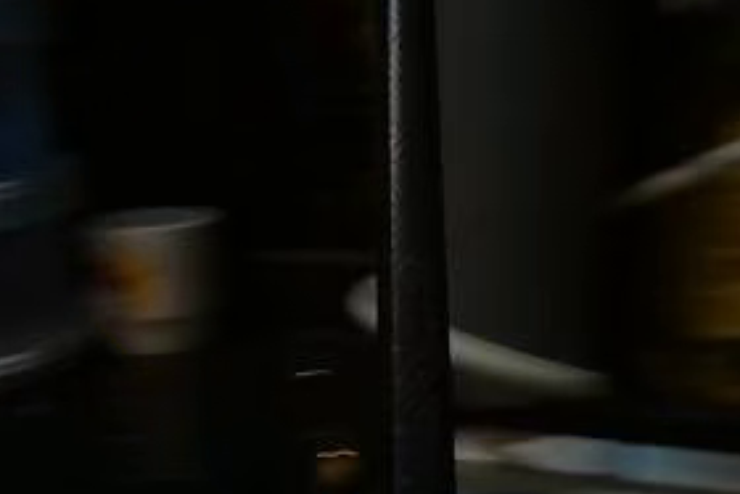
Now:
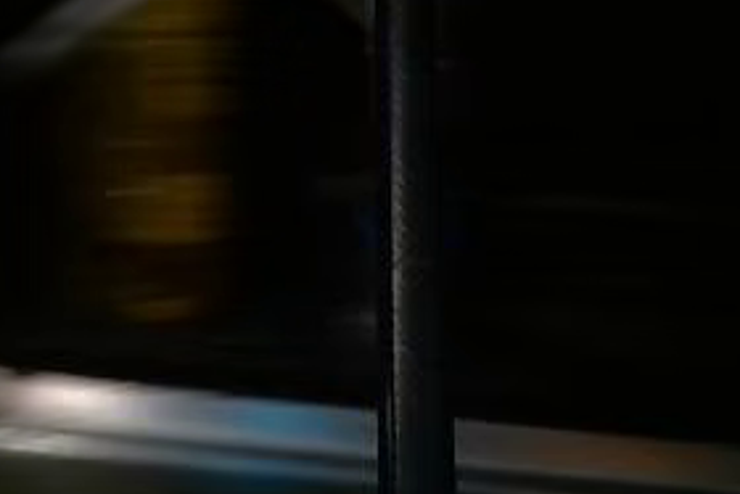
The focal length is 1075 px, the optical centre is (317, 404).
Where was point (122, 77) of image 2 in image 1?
[726, 200]
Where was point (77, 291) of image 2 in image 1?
[660, 377]
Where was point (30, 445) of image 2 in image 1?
out of view
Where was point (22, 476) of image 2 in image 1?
out of view
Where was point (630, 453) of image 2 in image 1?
out of view
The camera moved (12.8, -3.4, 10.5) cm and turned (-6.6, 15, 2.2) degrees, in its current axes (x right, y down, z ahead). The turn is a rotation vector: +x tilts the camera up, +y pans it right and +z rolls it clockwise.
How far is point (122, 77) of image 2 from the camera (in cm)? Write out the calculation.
Match in image 1: (726, 200)
Lens distortion: small
With the camera's turn undone = (726, 200) rotated by (6.6, -15, -2.2) degrees = (424, 74)
Shift in x = 424 − 122 = 302 px
Pixels from centre = 424 − 317 = 107 px
Depth = (focal length × move right − pixels from centre × move ahead) ÷ shift = (1075 × 12.8 − 107 × 10.5) ÷ 302 = (13760 − 1123.5) ÷ 302 = 12636.5 ÷ 302 = 41.8 cm
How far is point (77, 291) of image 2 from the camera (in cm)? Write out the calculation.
Match in image 1: (660, 377)
Lens distortion: small
With the camera's turn undone = (660, 377) rotated by (6.6, -15, -2.2) degrees = (366, 248)
Shift in x = 366 − 77 = 289 px
Pixels from centre = 366 − 317 = 49 px
Depth = (focal length × move right − pixels from centre × move ahead) ÷ shift = (1075 × 12.8 − 49 × 10.5) ÷ 289 = (13760 − 514.5) ÷ 289 = 13245.5 ÷ 289 = 45.8 cm
